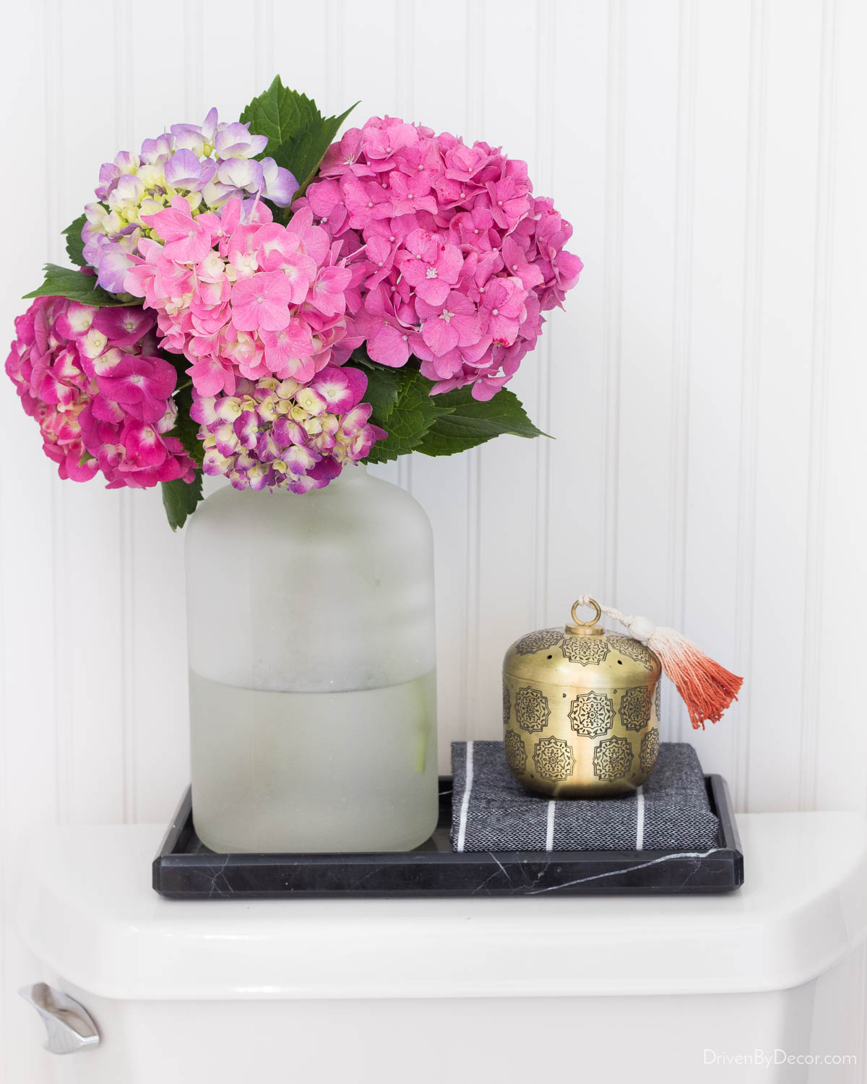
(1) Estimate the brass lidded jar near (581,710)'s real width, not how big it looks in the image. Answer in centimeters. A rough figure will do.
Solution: That'd be about 8 centimeters.
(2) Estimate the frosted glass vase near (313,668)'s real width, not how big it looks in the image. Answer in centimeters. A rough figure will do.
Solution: That'd be about 13 centimeters.
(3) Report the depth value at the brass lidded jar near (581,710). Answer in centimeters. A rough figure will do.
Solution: 81 centimeters, roughly.
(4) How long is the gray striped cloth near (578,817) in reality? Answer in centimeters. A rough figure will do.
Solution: I'd say 14 centimeters.
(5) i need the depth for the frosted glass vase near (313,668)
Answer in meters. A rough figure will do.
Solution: About 0.80 meters.
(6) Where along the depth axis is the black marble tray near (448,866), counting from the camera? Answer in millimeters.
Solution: The depth is 791 millimeters.
